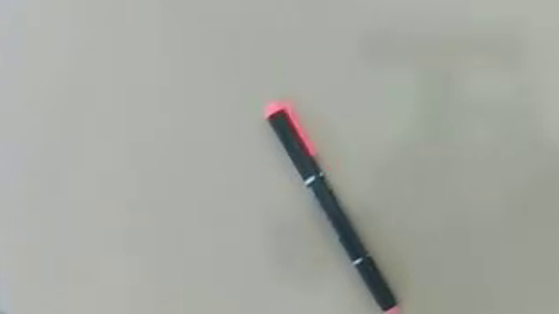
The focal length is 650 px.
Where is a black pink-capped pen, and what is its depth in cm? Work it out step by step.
Pixel: (286, 126)
Edge pixels: (272, 102), (393, 312)
Apparent span = √((393 - 272)² + (312 - 102)²) = 242 px
Actual span ≈ 13.7 cm
Depth = focal length · actual span / apparent span = 650 · 13.7 / 242 = 36.8 cm
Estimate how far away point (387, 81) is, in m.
0.354
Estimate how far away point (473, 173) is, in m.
0.352
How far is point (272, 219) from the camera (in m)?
0.378
